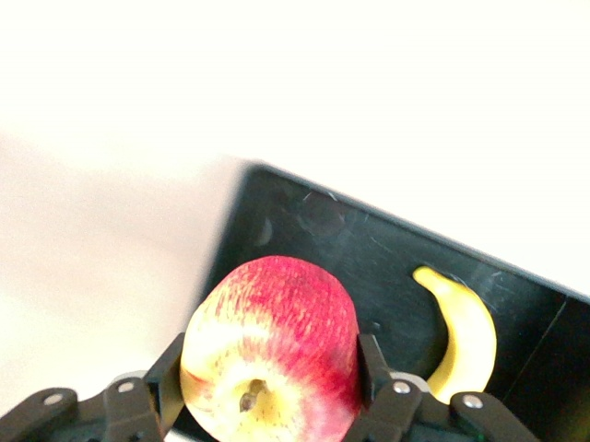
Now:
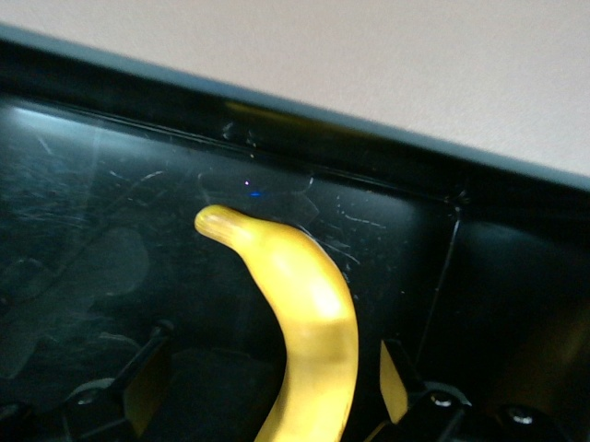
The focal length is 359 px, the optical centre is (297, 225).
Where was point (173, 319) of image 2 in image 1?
[385, 320]
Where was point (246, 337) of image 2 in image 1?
[422, 338]
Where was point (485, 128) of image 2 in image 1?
out of view
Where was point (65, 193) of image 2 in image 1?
[347, 246]
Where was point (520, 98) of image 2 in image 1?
out of view
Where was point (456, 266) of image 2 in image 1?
[558, 327]
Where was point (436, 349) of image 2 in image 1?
[534, 371]
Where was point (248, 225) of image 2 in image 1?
[446, 284]
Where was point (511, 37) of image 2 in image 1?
out of view
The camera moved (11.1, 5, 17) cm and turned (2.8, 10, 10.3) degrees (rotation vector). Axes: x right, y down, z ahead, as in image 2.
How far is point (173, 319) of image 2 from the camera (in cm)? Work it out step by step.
Same point in image 1: (385, 320)
Lens distortion: small
Corrected for the turn = (385, 320) rotated by (-2.8, -10, -10.3) degrees = (338, 324)
Parallax in x = 338 - 173 = 165 px
Pixels from centre = 338 - 297 = 41 px
Depth = (focal length * move right - pixels from centre * move ahead) / parallax = (359 * 11.1 - 41 * 17) / 165 = (3984.9 - 697) / 165 = 3287.9 / 165 = 19.9 cm
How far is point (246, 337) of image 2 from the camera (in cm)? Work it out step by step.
Same point in image 1: (422, 338)
Lens distortion: small
Corrected for the turn = (422, 338) rotated by (-2.8, -10, -10.3) degrees = (376, 334)
Parallax in x = 376 - 246 = 130 px
Pixels from centre = 376 - 297 = 79 px
Depth = (focal length * move right - pixels from centre * move ahead) / parallax = (359 * 11.1 - 79 * 17) / 130 = (3984.9 - 1343) / 130 = 2641.9 / 130 = 20.3 cm
